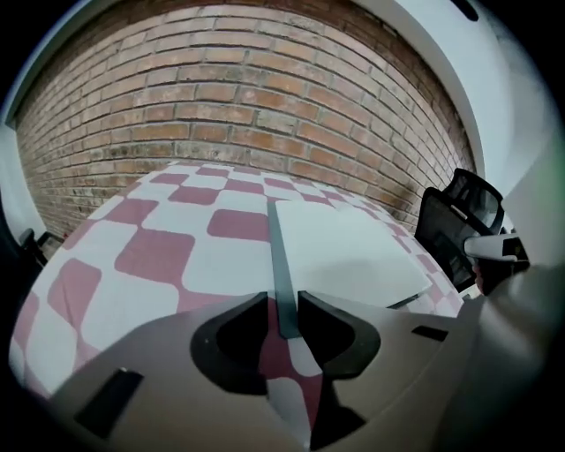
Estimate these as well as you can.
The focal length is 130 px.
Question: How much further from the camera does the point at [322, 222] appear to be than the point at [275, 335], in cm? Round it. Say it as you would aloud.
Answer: fifteen centimetres

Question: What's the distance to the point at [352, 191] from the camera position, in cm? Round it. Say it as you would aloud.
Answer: fifty centimetres

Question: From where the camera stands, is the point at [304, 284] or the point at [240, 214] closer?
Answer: the point at [304, 284]

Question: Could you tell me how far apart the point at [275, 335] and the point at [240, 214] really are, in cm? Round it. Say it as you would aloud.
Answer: sixteen centimetres

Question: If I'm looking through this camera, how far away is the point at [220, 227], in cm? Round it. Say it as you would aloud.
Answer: sixteen centimetres

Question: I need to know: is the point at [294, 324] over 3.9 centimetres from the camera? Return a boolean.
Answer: true

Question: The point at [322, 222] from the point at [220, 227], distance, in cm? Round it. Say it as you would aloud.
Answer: seventeen centimetres

